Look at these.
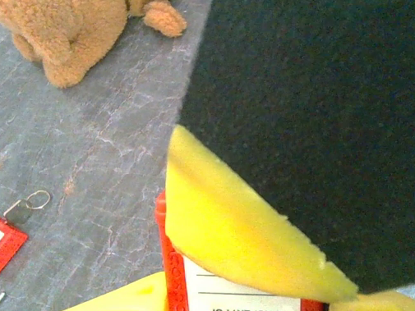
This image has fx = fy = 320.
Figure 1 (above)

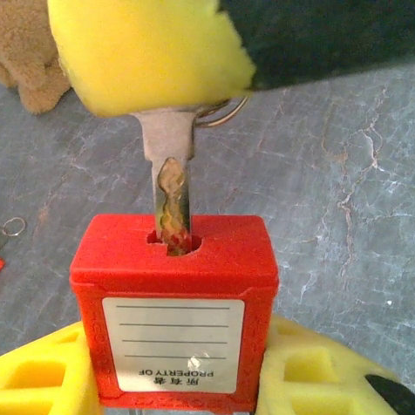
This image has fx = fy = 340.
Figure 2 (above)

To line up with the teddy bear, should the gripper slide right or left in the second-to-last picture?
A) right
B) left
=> B
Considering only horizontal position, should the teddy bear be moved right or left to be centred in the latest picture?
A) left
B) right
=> B
